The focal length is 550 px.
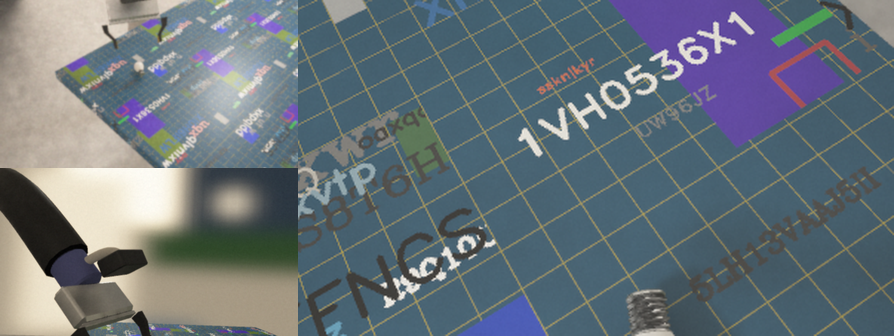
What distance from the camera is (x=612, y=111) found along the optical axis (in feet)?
0.782

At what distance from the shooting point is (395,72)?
0.875ft

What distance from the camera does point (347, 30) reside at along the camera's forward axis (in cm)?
28.5

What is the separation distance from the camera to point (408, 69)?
0.267 metres

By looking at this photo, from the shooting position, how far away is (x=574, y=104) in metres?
0.243

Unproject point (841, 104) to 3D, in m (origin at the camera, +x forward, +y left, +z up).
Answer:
(0.223, -0.102, 0.026)

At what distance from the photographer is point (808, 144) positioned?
216 mm

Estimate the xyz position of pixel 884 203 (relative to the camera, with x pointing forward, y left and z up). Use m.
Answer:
(0.200, -0.109, -0.013)

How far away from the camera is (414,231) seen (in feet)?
0.734

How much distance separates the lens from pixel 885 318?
180mm

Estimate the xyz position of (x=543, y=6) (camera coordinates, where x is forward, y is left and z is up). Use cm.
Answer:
(27.4, 2.5, 7.8)

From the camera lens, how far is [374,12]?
28.8 centimetres
